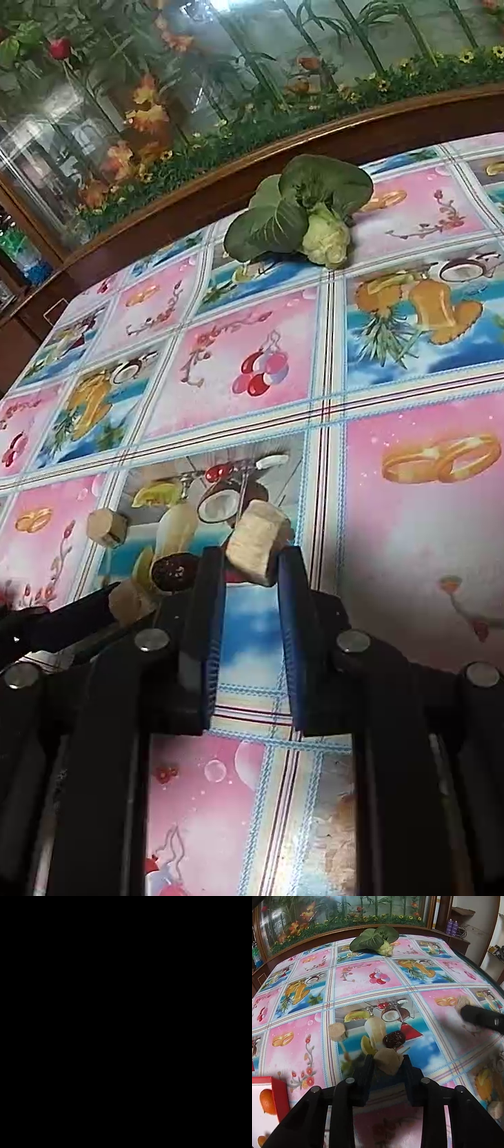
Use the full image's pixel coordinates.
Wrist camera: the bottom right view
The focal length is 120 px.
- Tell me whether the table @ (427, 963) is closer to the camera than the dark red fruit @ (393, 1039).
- No.
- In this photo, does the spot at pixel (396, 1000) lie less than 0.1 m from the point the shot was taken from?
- No.
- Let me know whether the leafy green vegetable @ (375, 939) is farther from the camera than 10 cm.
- Yes.
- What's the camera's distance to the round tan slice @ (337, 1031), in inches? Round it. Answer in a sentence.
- The round tan slice @ (337, 1031) lies at roughly 5 in from the camera.
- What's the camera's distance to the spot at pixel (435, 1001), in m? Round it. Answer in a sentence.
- The camera is separated from the spot at pixel (435, 1001) by 0.18 m.
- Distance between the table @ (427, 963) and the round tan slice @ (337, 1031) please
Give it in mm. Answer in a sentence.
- Going straight from the table @ (427, 963) to the round tan slice @ (337, 1031) covers 285 mm.
